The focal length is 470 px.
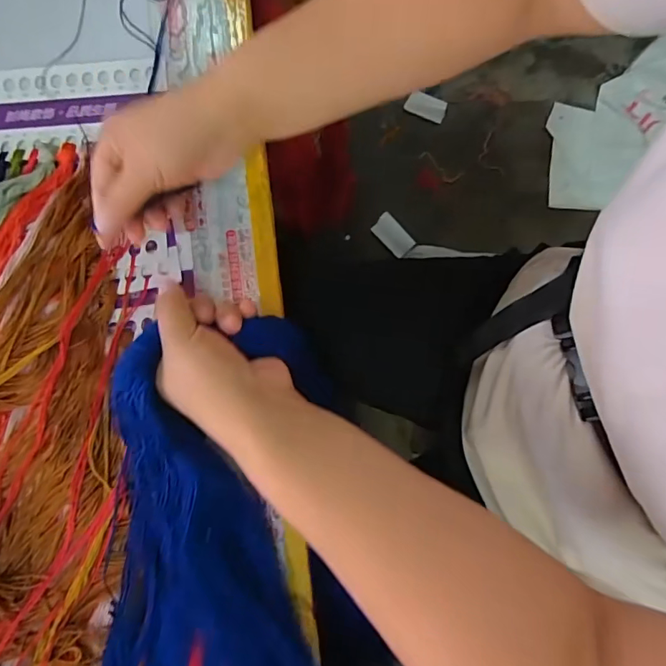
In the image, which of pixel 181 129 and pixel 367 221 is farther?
pixel 367 221

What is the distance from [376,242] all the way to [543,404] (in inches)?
26.73

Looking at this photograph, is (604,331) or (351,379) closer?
(604,331)

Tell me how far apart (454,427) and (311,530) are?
27.0cm

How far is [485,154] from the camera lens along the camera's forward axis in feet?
3.317

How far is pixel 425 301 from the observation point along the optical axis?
0.534 m

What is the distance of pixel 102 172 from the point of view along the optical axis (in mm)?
304

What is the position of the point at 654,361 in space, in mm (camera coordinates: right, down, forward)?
(162, 13, 253)

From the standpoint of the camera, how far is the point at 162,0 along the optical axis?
14.85 inches

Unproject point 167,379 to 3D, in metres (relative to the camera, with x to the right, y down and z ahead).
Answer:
(-0.100, 0.027, 0.281)

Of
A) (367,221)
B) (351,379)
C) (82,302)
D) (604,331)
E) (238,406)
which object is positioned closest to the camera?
(238,406)

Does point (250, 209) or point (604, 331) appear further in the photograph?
point (250, 209)

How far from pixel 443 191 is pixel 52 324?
2.809 feet

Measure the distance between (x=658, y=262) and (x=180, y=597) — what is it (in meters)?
0.339

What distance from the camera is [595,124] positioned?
101.6 cm

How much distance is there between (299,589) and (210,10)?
0.471m

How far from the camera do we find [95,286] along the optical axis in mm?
347

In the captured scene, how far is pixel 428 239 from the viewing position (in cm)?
99.9

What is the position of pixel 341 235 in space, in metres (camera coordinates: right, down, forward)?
(0.017, -0.206, 0.980)

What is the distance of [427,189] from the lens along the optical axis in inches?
39.34

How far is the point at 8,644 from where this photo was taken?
1.025 feet

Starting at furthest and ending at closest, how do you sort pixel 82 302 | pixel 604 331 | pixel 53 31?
pixel 53 31
pixel 82 302
pixel 604 331

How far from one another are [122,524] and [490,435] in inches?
11.33
